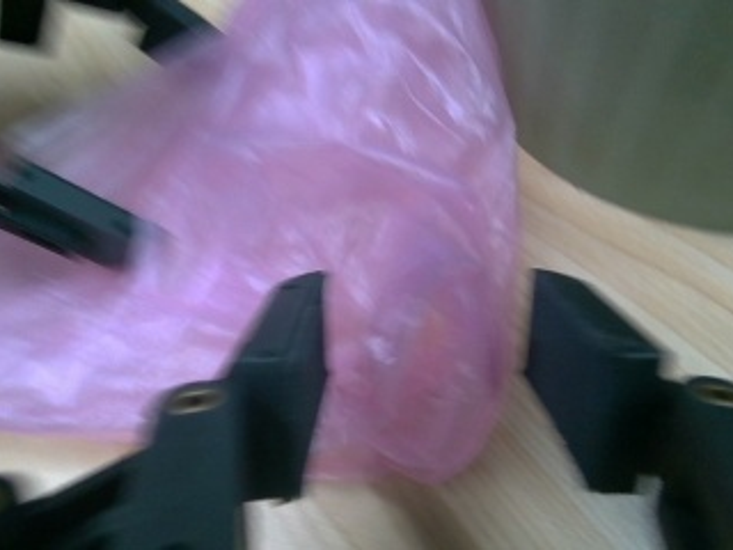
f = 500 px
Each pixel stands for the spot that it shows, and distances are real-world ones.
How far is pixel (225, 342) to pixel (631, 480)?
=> 8.9 cm or so.
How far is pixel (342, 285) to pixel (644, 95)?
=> 9.0 cm or so.
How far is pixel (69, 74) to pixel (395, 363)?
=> 20.2 cm or so.
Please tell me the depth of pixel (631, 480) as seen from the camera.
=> The camera is 7.3 cm from pixel (631, 480).
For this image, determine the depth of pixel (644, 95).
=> Maybe 12.0 cm.
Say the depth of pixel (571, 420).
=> About 7.9 cm.
